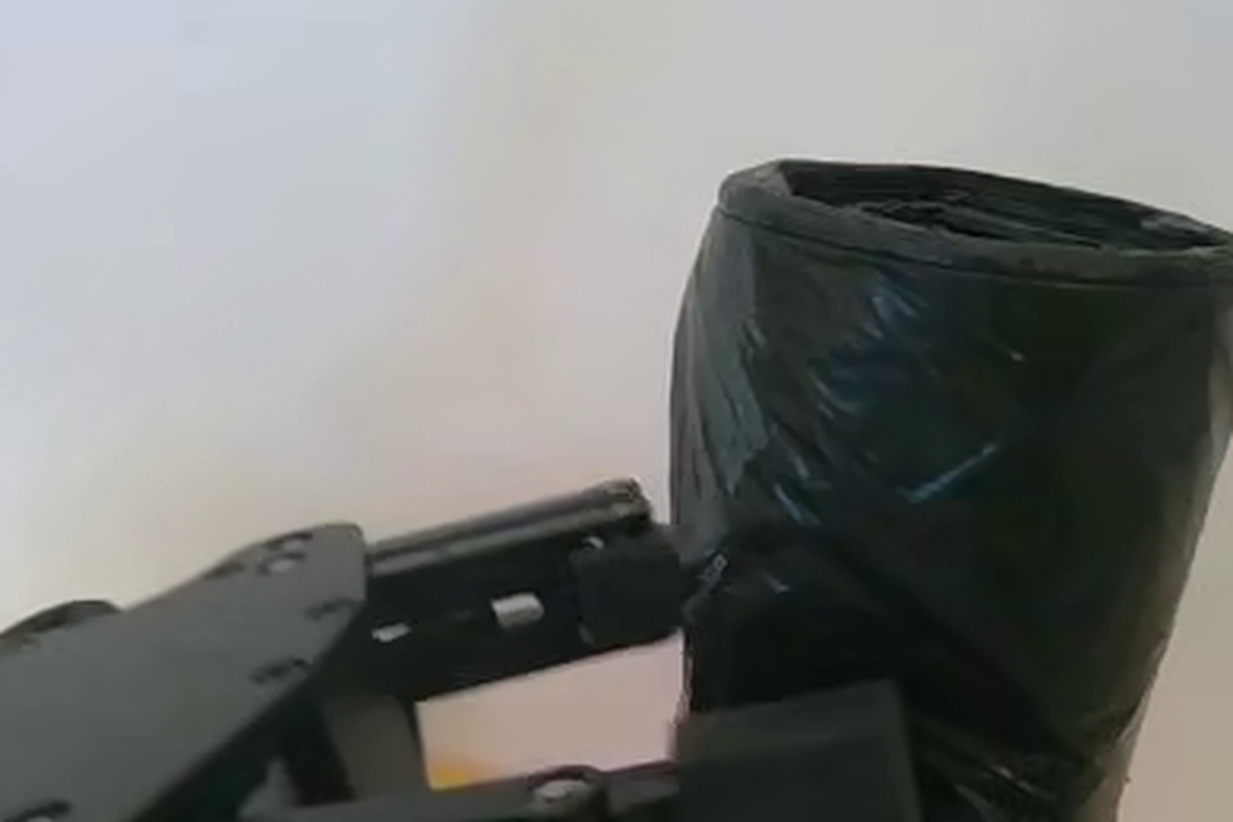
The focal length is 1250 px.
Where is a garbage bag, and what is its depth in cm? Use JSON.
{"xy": [953, 412], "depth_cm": 8.9}
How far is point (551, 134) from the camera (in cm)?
33.0
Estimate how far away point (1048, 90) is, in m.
0.272
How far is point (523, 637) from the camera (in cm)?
14.9
